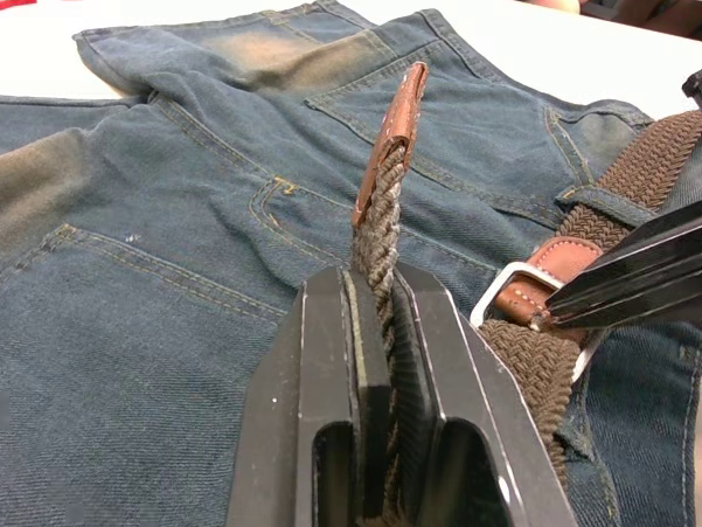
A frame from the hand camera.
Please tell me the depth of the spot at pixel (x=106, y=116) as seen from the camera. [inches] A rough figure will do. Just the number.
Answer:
11
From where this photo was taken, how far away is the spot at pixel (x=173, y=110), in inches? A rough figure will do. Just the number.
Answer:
11
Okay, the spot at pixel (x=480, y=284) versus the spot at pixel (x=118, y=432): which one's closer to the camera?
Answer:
spot at pixel (x=118, y=432)
